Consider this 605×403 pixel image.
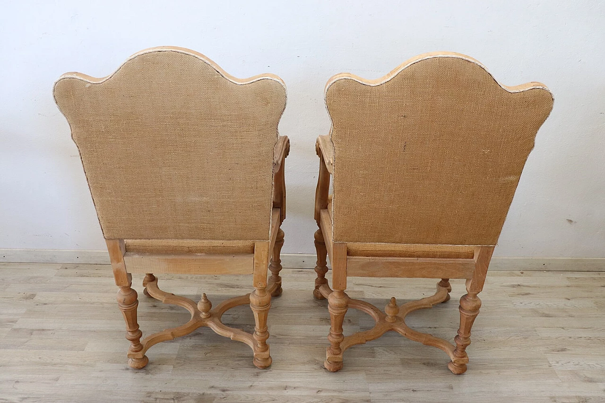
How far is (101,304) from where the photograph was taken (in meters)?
1.94

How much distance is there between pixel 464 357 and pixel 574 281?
1.00 meters

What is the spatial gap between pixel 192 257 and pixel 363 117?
70cm

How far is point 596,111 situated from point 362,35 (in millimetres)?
1094

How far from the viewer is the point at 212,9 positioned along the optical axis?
1.78m

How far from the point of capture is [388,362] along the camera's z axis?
64.8 inches

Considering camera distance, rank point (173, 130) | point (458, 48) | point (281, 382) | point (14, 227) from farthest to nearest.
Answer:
point (14, 227), point (458, 48), point (281, 382), point (173, 130)

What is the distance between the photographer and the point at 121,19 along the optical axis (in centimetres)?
180

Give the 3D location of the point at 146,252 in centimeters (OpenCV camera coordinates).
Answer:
(-50, 17, 143)

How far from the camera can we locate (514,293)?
208 cm

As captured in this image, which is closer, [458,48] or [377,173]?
[377,173]

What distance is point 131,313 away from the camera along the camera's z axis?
1.51m

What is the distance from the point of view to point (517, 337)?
1783mm

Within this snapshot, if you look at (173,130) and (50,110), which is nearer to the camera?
(173,130)

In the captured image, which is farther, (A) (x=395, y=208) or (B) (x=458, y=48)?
(B) (x=458, y=48)

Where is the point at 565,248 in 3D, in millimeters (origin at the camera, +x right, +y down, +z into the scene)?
(1331, 237, 2250)

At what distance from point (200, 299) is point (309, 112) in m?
0.97

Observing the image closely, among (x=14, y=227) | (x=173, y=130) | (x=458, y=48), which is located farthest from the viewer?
(x=14, y=227)

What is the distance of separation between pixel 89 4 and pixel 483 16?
1586 millimetres

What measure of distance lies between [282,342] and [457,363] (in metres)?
0.65

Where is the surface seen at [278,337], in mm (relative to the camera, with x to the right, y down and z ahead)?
(-95, 539, 1768)

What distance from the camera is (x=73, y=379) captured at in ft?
5.03

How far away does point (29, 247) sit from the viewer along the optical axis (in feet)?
7.34
